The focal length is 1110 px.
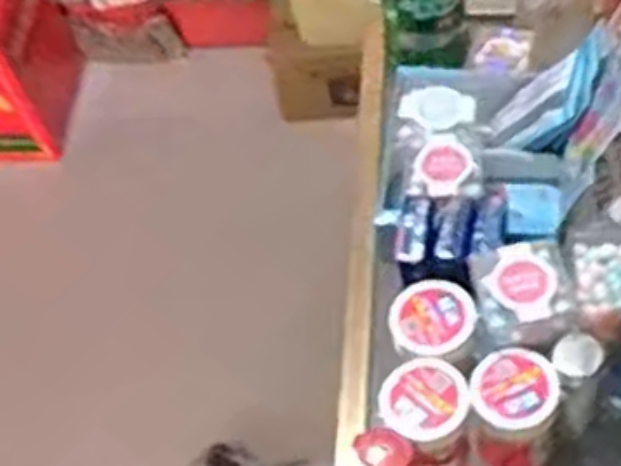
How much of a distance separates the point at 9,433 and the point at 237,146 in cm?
81.0

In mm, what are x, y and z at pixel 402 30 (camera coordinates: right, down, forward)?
(73, -158, 882)

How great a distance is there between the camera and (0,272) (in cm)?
256.6

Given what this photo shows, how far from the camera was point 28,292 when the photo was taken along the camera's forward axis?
2.565 m

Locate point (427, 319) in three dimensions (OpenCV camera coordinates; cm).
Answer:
(7.4, 5.5, 70.4)

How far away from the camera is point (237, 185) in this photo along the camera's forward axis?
246.0 cm

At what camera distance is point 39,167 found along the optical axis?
2404 mm

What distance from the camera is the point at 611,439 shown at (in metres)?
1.051

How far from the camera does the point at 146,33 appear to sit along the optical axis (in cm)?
228.2

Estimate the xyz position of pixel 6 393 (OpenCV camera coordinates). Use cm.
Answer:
(-66.1, 35.8, 257.5)

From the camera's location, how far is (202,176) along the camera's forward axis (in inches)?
96.30

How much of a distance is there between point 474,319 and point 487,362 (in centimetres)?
3.5

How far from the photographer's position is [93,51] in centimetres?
228.8

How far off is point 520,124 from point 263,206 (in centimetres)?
166.1

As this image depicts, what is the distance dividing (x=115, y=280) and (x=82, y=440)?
1.179ft

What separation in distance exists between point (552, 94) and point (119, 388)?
1.877 metres

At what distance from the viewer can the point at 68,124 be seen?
2346 millimetres
